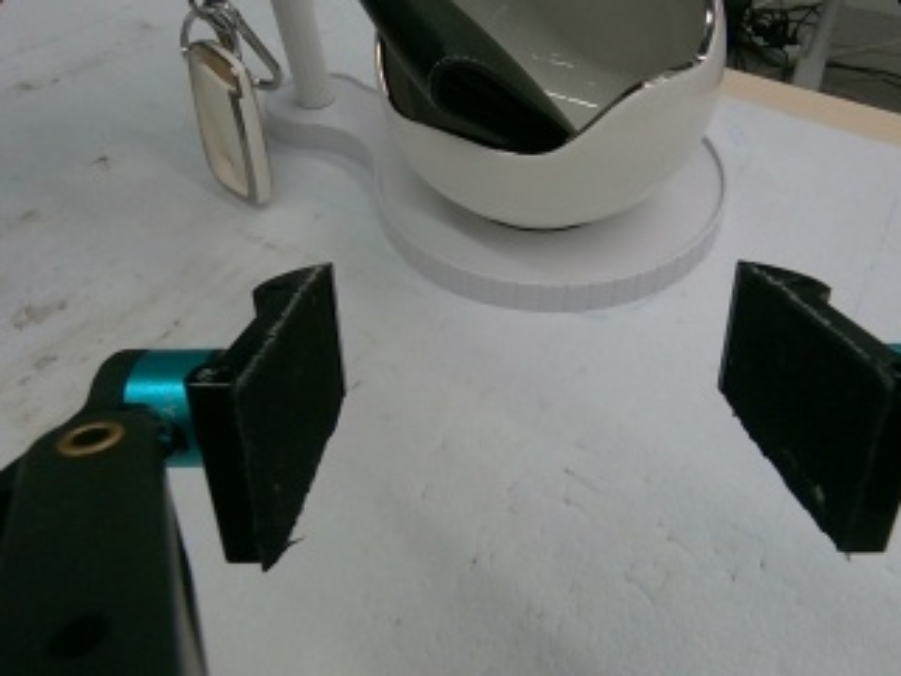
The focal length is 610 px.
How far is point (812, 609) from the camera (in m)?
0.176
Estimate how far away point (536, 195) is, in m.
0.220
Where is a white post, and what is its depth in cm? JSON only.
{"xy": [299, 46], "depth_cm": 31.3}
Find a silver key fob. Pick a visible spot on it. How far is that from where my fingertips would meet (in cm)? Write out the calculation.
Where the fingertips would meet: pixel (532, 373), depth ≈ 11.2 cm
Silver key fob: pixel (223, 105), depth ≈ 26.7 cm
Ahead = object depth - fingertip depth = 26.7 - 11.2 = 15.5 cm
Right of the fingertips ≈ -12.3 cm
Down from the fingertips ≈ -10.8 cm
Straight-line distance = sqrt(ahead^2 + right^2 + down^2) = sqrt(15.5^2 + (-12.3)^2 + (-10.8)^2) = 22.5 cm
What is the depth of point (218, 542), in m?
0.193
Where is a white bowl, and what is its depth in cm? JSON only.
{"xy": [623, 60], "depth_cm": 28.3}
